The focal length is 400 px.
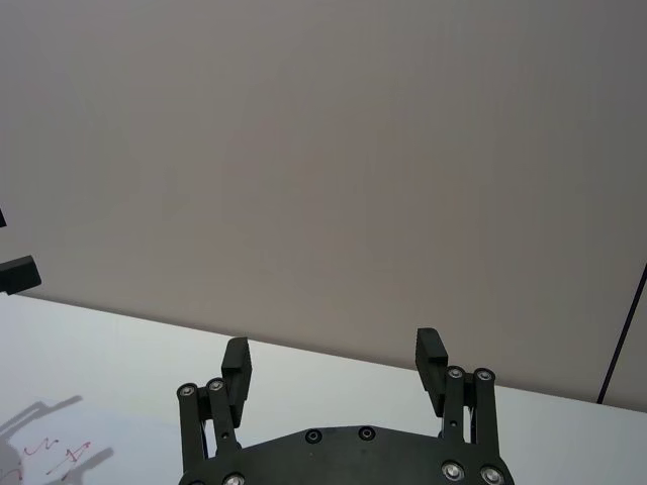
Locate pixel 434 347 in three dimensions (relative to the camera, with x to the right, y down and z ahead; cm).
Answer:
(4.2, 4.1, 15.5)

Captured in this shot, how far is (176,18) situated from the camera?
1.170ft

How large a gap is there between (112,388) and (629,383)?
0.511m

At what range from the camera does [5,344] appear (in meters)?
0.412

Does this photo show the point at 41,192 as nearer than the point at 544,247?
No

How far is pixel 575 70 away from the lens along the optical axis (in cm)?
30.8

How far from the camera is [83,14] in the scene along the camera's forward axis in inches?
14.48

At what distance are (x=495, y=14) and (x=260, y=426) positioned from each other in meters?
0.389

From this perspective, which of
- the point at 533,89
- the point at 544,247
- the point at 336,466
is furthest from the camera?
the point at 544,247

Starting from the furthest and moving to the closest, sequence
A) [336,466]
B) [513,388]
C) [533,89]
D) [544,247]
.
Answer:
[513,388]
[544,247]
[533,89]
[336,466]

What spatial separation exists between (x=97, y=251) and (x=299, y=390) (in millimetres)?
295

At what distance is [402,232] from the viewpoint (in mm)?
389

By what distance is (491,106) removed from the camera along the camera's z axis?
1.088 feet

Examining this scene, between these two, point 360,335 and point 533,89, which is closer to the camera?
point 533,89

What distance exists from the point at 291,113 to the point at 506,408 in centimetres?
35.2

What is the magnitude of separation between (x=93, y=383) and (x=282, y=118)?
309 millimetres

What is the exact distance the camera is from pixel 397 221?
1.268ft

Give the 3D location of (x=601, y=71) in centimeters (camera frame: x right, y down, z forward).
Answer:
(21.3, -13.3, 30.5)

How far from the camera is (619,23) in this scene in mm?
290

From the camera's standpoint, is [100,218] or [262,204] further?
[100,218]

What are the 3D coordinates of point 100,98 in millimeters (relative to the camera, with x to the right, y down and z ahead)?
(-230, -147, 402)

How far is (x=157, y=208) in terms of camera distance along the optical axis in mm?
436

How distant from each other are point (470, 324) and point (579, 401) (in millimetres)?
133
